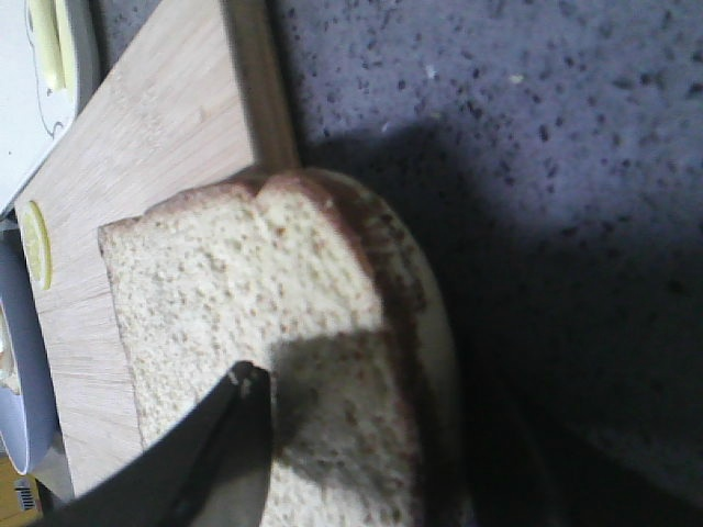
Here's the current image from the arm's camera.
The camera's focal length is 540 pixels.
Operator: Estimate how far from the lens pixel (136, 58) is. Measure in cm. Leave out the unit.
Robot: 20.1
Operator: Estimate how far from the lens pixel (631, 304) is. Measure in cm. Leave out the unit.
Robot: 9.9
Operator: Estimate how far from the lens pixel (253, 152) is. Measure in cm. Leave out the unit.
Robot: 15.3
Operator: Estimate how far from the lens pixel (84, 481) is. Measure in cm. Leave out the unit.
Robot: 35.2
